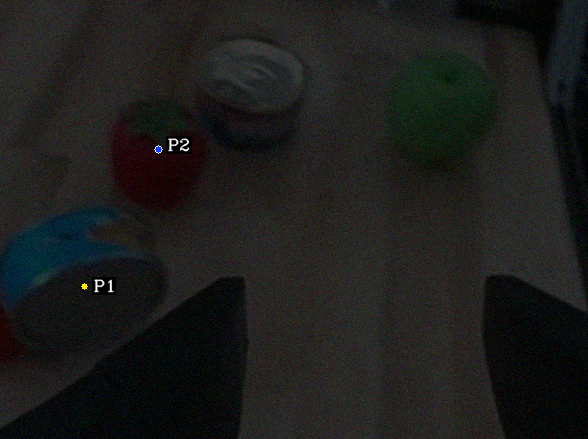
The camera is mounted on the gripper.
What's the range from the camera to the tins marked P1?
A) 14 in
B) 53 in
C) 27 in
A
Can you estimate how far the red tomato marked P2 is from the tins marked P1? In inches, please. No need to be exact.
4 in
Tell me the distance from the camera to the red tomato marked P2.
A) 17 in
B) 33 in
A
